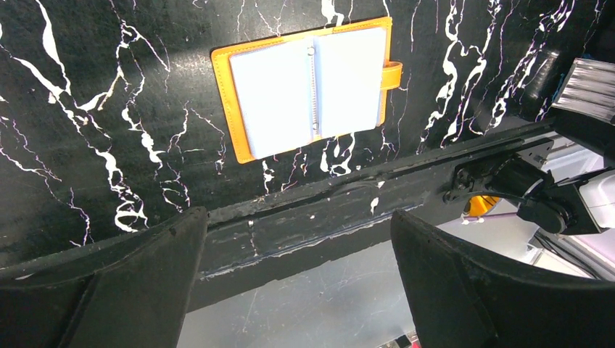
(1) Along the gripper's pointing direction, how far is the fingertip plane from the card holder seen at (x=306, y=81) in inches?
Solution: 6.0
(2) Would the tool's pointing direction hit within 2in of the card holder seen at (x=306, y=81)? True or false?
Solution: true
